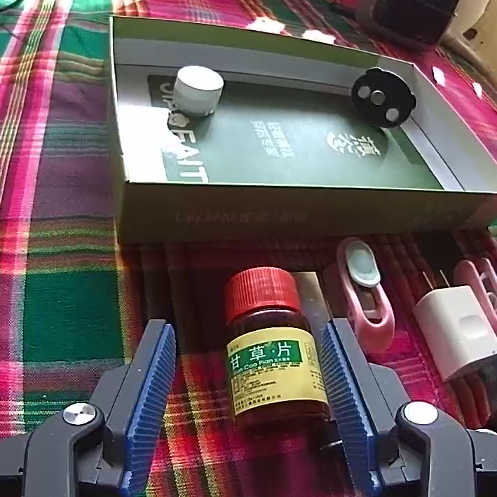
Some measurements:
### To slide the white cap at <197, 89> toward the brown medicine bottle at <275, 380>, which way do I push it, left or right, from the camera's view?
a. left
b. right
b

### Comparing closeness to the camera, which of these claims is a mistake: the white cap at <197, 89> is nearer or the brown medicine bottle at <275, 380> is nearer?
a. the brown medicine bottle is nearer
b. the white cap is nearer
b

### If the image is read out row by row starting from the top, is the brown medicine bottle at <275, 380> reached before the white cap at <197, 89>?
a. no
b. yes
a

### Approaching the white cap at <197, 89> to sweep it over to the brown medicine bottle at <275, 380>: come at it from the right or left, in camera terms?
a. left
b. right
a

